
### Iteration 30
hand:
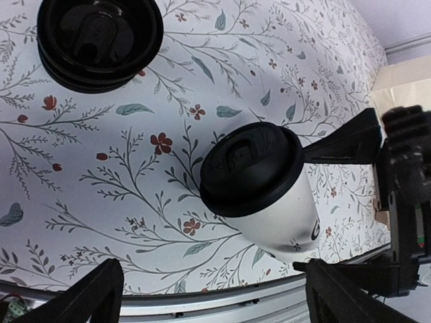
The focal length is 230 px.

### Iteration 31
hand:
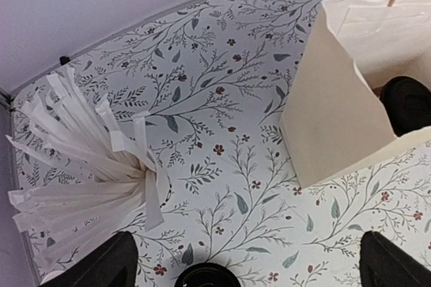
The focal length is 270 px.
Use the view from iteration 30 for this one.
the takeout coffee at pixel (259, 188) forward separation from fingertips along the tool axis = 58 millimeters.
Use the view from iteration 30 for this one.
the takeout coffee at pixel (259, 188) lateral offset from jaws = Right: 28 millimeters.
